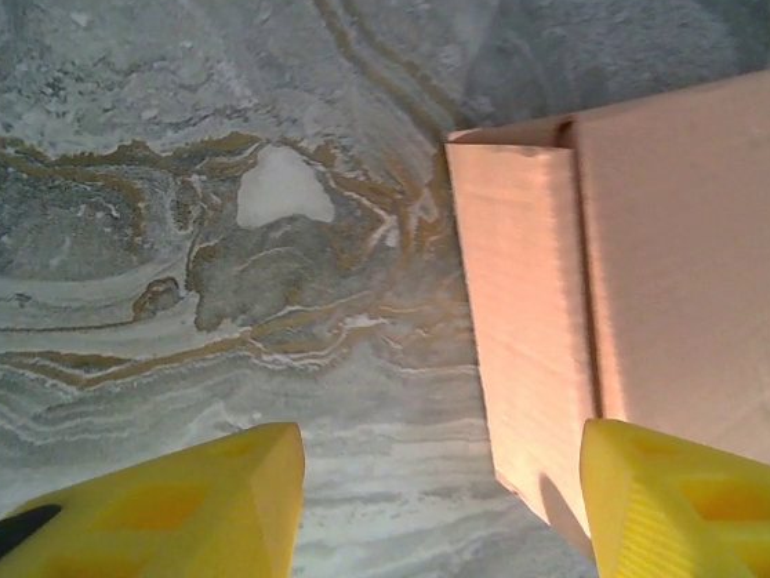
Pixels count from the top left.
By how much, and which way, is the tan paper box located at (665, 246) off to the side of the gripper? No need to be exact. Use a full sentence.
The off-center distance of the tan paper box located at (665, 246) from the gripper centerline is 0.05 metres to the right.
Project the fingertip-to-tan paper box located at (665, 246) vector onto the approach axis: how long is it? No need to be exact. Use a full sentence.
The gripper's remaining advance to be level with the tan paper box located at (665, 246) is 0.04 metres.
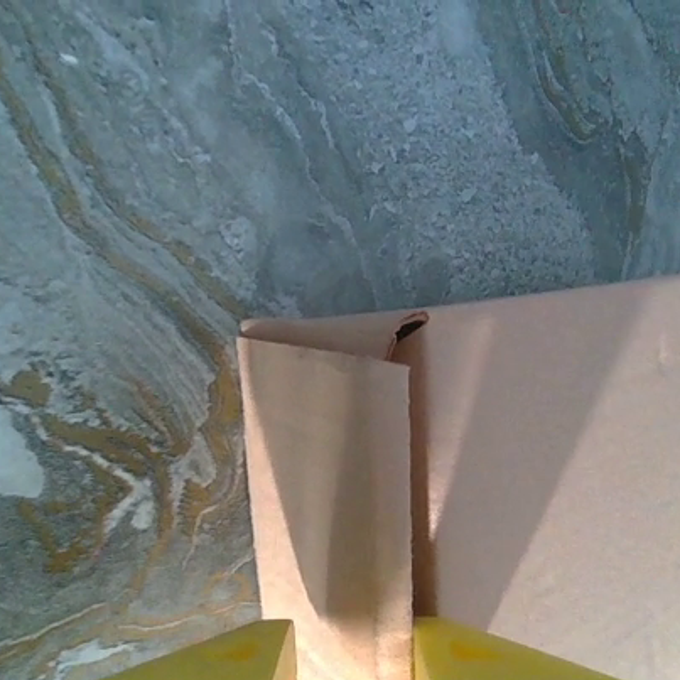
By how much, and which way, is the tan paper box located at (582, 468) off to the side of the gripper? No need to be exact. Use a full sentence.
The off-center distance of the tan paper box located at (582, 468) from the gripper centerline is 0.04 metres to the right.
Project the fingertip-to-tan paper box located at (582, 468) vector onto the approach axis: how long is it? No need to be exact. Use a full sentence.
The gripper's remaining advance to be level with the tan paper box located at (582, 468) is 0.02 metres.
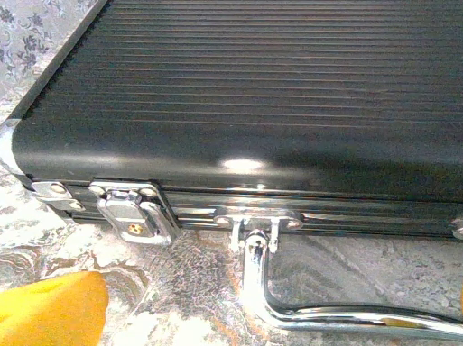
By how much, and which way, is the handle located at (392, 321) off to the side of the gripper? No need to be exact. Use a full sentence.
The off-center distance of the handle located at (392, 321) from the gripper centerline is 0.04 metres to the right.
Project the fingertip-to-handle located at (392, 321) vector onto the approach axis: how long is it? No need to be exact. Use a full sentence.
The gripper's remaining advance to be level with the handle located at (392, 321) is 0.03 metres.
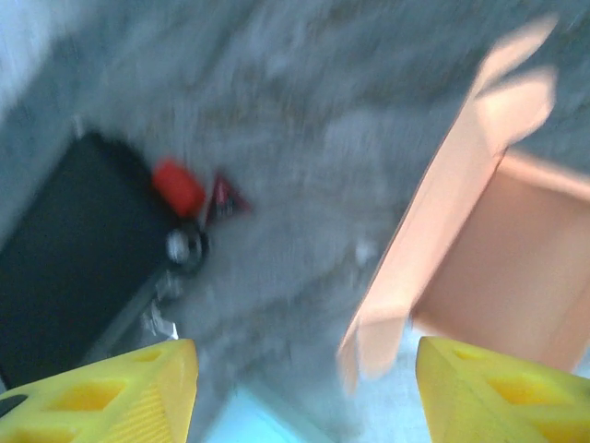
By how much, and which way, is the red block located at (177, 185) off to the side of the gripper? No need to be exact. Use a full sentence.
The off-center distance of the red block located at (177, 185) from the gripper centerline is 0.14 metres to the left.
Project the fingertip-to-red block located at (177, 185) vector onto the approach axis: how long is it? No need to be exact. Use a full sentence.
The gripper's remaining advance to be level with the red block located at (177, 185) is 0.30 metres.
